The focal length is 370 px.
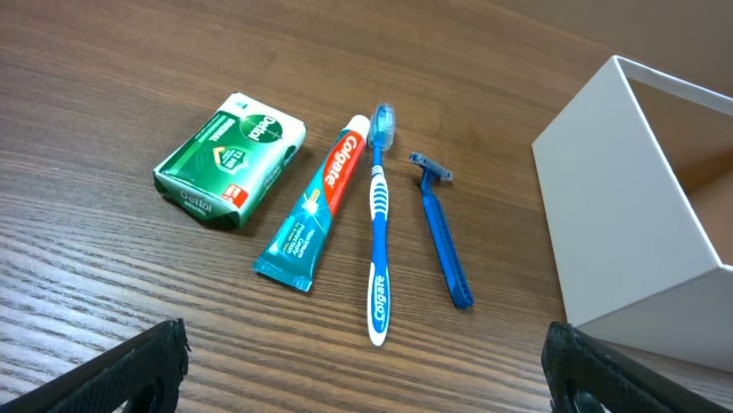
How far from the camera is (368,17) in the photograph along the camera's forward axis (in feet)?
1.366

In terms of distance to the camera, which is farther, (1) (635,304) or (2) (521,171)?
(2) (521,171)

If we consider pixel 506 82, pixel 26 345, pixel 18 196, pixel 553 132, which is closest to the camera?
pixel 26 345

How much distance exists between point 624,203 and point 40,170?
0.352m

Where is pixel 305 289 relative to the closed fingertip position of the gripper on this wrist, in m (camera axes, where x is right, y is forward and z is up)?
(-0.035, 0.119, -0.013)

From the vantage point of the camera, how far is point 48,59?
263 millimetres

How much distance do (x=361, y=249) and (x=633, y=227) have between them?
0.540ft

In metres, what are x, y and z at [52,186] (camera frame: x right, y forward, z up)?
(-0.182, 0.212, 0.012)

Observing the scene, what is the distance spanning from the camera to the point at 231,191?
0.695ft

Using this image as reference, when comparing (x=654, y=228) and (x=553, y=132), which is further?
(x=553, y=132)

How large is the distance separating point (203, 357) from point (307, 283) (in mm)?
64

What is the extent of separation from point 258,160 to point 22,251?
128 millimetres

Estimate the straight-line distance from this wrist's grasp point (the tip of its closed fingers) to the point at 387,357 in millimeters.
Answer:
125

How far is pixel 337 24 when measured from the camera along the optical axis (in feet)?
1.285

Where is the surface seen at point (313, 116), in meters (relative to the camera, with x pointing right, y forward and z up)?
(-0.045, 0.303, 0.074)

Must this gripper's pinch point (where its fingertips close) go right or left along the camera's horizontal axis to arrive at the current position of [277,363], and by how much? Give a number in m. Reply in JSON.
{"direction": "left", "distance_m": 0.046}

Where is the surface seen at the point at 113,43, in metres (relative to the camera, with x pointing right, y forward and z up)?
(-0.200, 0.290, 0.129)

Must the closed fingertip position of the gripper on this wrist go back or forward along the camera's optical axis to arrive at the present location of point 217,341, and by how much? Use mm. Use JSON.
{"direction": "forward", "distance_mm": 94}

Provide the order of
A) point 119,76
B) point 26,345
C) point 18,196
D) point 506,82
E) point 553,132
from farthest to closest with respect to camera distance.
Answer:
point 506,82 → point 553,132 → point 119,76 → point 18,196 → point 26,345

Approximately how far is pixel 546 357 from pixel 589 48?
1.940 feet

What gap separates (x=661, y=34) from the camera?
0.553 metres

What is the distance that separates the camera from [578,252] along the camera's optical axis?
0.260 metres

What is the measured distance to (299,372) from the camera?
192mm

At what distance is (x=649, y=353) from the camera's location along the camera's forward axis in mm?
257

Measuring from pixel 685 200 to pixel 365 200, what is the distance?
0.184 m

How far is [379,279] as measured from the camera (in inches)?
9.03

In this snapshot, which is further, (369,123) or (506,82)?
(506,82)
